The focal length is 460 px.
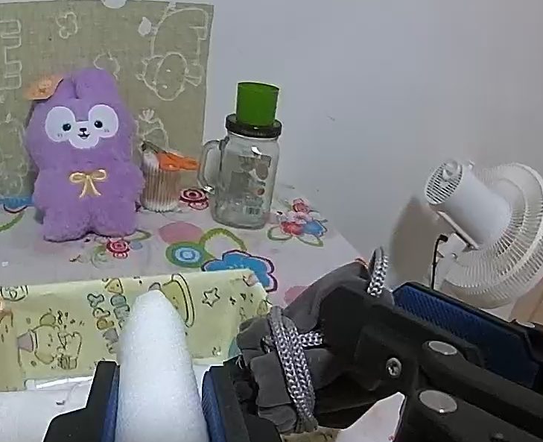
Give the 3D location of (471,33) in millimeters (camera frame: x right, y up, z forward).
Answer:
(425, 376, 815)

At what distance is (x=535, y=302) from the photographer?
123.4 centimetres

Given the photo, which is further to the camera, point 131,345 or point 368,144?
point 368,144

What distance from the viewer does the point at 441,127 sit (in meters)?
0.887

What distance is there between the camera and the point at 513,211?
2.542 ft

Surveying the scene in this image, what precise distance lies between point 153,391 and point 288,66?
663mm

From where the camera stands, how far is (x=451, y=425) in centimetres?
6.3

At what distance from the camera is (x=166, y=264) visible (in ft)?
1.671

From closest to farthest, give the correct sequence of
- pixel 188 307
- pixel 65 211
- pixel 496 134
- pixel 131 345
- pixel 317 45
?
1. pixel 131 345
2. pixel 188 307
3. pixel 65 211
4. pixel 317 45
5. pixel 496 134

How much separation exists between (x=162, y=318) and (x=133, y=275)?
382 millimetres

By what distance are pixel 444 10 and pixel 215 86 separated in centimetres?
47.8

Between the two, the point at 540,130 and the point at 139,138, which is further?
the point at 540,130

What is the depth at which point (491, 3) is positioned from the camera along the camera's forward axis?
806 millimetres

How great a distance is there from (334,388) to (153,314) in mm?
60

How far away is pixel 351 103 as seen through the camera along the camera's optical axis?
2.536 ft

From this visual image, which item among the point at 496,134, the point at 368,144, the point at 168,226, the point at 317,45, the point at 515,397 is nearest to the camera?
the point at 515,397

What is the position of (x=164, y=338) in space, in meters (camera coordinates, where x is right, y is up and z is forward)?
(-0.027, -0.030, 0.112)

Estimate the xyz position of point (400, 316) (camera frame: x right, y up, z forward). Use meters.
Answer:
(0.035, -0.024, 0.116)

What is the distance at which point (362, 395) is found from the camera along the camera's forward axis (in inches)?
5.20

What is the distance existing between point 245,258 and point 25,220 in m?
0.294

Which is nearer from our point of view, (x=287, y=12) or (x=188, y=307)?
(x=188, y=307)

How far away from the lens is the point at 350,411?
0.139 metres

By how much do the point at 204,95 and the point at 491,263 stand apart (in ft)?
1.881
